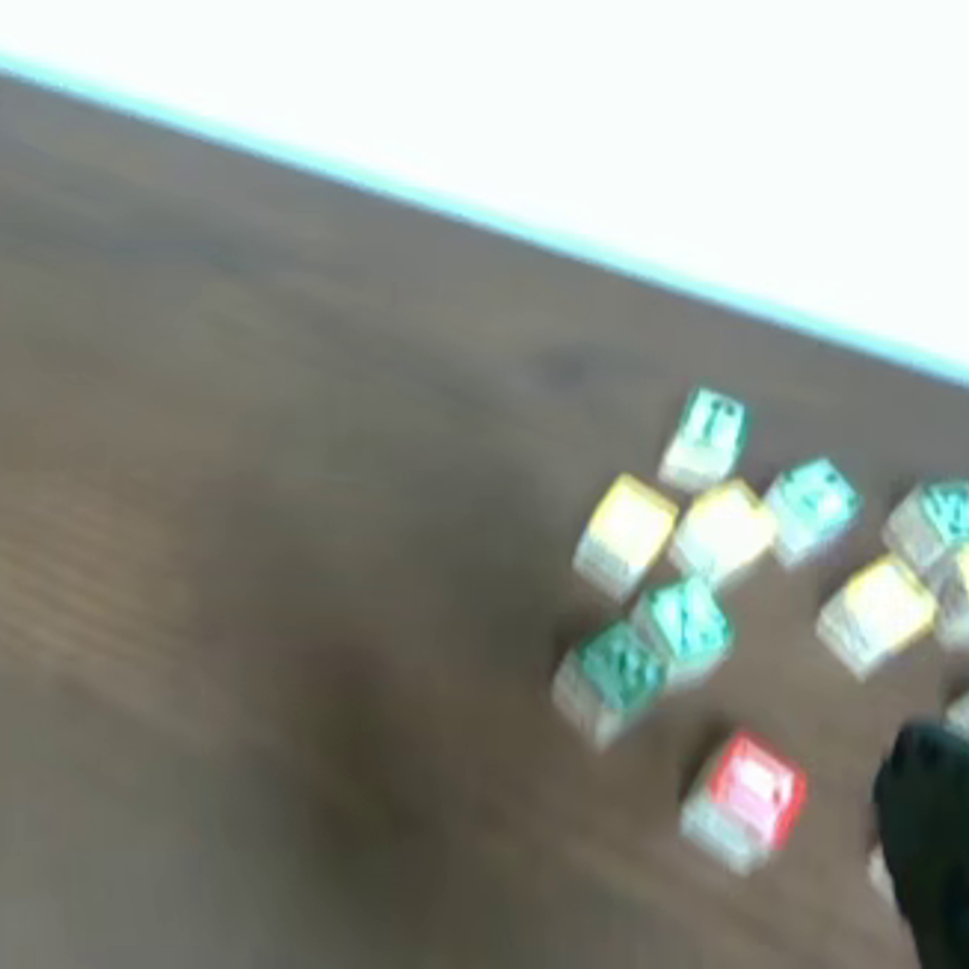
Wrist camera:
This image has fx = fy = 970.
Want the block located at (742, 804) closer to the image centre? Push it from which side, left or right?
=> right
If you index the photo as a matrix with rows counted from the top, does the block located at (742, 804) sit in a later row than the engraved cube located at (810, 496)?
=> yes
